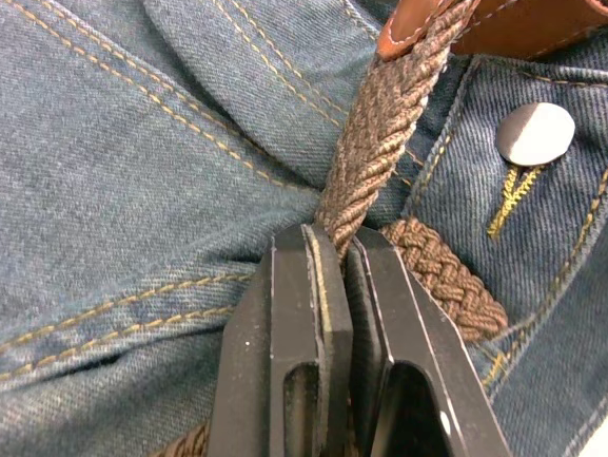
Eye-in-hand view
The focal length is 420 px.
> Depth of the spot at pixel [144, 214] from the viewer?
0.095 m
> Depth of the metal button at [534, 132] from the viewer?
0.091 m
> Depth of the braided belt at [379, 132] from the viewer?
0.078 m
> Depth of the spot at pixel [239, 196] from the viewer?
0.104 m
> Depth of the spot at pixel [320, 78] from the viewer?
0.119 m
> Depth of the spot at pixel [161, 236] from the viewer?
0.094 m
